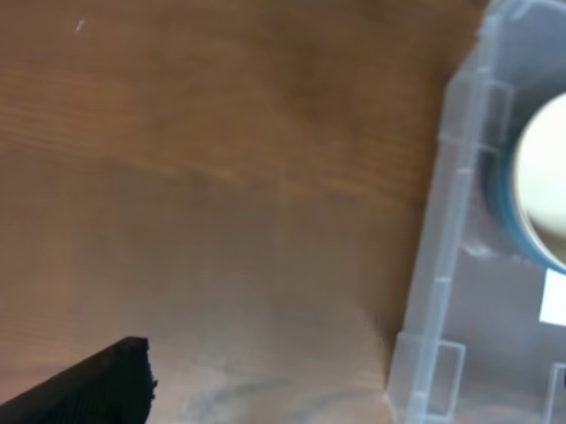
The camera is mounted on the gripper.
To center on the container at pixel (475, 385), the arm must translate right.
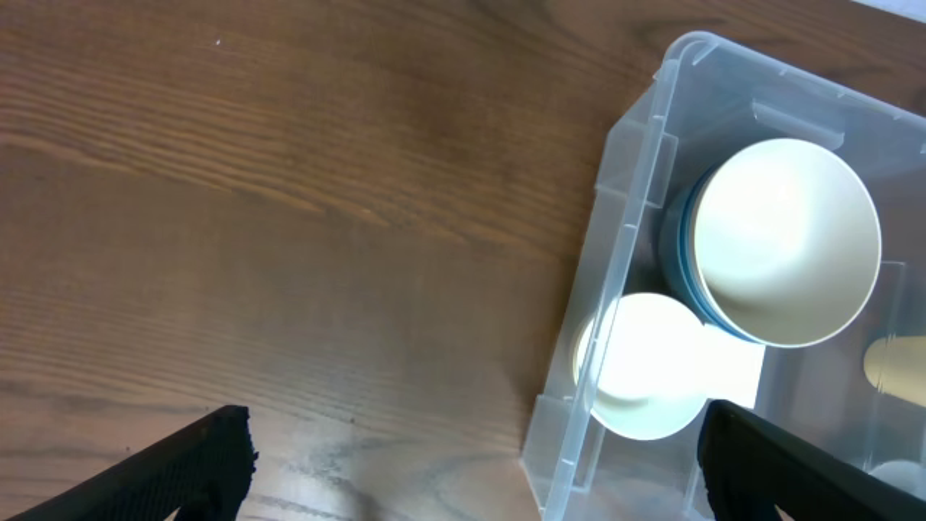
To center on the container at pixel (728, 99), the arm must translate right.
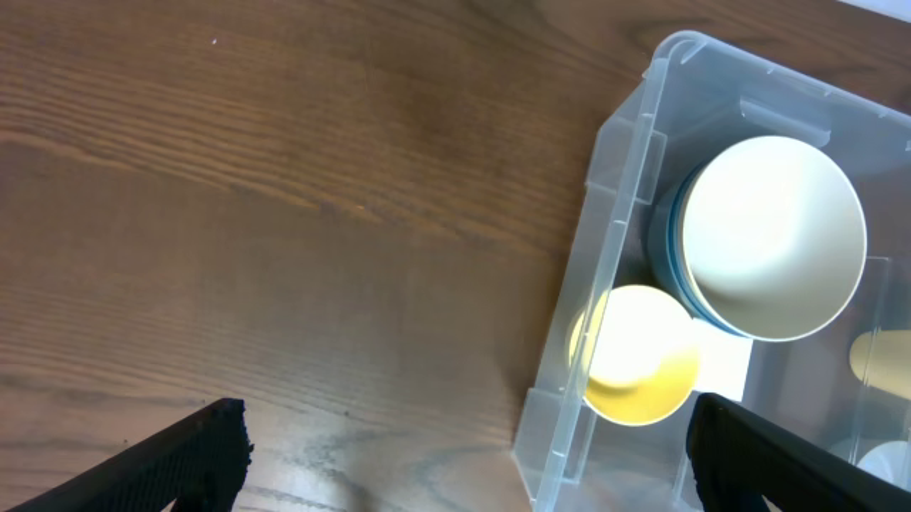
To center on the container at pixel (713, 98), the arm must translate right.
